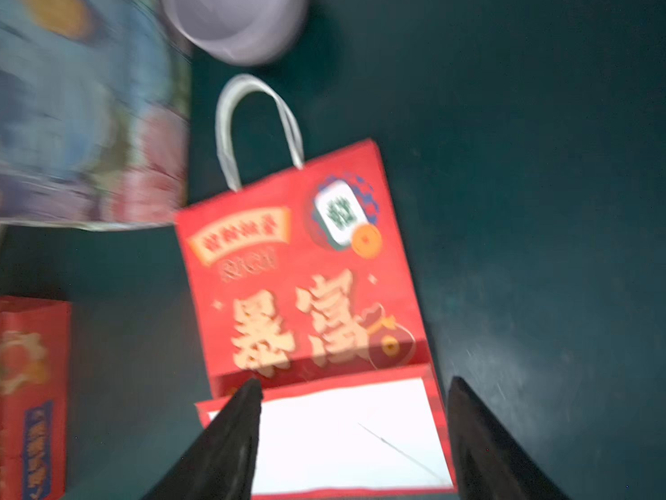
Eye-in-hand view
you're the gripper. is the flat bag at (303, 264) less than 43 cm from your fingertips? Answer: Yes
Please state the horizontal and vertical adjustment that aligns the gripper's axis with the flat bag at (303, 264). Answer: Left by 4.2 cm, down by 6.1 cm
